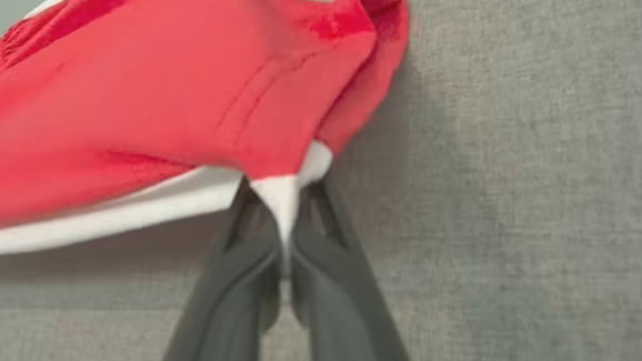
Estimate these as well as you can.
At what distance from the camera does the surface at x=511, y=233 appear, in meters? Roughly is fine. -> From the lens, the surface at x=511, y=233 is about 0.15 m away.
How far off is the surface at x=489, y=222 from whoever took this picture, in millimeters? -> The surface at x=489, y=222 sits 154 mm from the camera.
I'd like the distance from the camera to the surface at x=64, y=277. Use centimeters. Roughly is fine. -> The surface at x=64, y=277 sits 25 cm from the camera.
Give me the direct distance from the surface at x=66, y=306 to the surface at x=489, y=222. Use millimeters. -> A straight line from the surface at x=66, y=306 to the surface at x=489, y=222 would be 184 mm long.
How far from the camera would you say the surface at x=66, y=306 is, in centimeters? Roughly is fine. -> The estimated depth of the surface at x=66, y=306 from the camera is 24 cm.
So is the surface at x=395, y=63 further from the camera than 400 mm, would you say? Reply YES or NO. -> NO
